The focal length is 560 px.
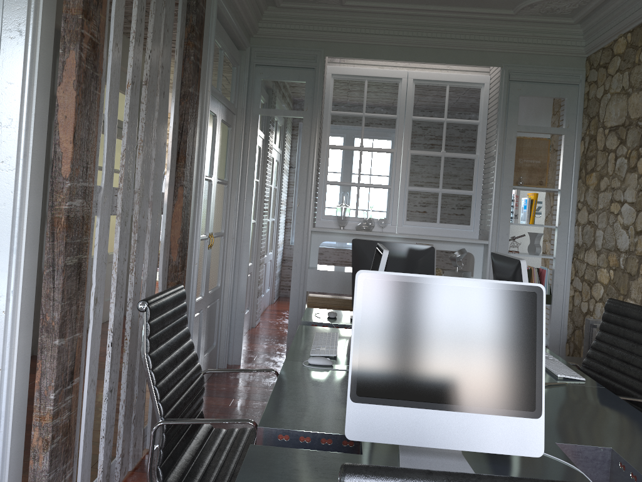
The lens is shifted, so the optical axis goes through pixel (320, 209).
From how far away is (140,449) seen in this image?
284cm

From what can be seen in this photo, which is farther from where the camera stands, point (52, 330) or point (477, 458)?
point (52, 330)

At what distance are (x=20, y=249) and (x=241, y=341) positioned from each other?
2786 millimetres

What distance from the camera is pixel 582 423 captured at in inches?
70.9

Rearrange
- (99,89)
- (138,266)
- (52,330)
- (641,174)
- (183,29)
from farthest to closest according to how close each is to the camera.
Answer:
1. (641,174)
2. (183,29)
3. (138,266)
4. (99,89)
5. (52,330)

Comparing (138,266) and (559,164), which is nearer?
(138,266)

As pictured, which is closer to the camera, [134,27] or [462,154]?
[134,27]

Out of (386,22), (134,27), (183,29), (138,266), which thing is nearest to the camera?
(134,27)

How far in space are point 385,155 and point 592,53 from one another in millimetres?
1864

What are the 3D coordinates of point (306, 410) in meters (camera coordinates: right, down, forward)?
(-0.04, 0.63, 1.74)

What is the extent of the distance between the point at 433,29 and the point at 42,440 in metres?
3.97

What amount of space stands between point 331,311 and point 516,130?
2.40 metres

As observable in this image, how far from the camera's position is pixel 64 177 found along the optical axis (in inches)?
72.2

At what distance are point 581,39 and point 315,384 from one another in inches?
152

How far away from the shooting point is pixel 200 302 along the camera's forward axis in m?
3.87

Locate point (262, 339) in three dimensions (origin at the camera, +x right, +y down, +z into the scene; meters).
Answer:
(-0.60, 1.32, 5.66)

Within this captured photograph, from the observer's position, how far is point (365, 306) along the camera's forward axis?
1415 mm

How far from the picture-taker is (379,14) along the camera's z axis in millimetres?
4524

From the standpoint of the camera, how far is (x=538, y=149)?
15.6ft

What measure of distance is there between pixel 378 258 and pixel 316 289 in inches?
89.3

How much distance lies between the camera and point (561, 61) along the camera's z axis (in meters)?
4.61

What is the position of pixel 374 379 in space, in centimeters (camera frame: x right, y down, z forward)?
(13, 42, 138)

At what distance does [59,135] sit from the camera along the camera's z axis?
1834mm
